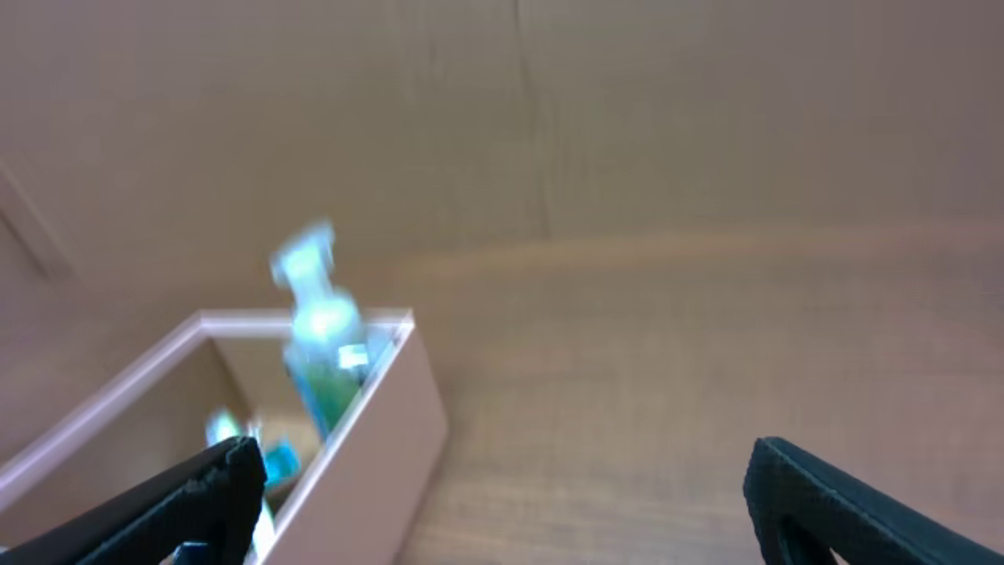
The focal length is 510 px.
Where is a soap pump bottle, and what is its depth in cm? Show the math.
Location: (325, 353)
Opposite edges: (291, 340), (360, 318)
Apparent size = √((360 - 291)² + (340 - 318)²) = 72 px
True size ≈ 4.5 cm
Distance from the camera = focal length · true size / apparent size = 510 · 4.5 / 72 = 31.9 cm
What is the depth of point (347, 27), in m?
0.569
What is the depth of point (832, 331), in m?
0.413
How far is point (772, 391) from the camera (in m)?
0.369
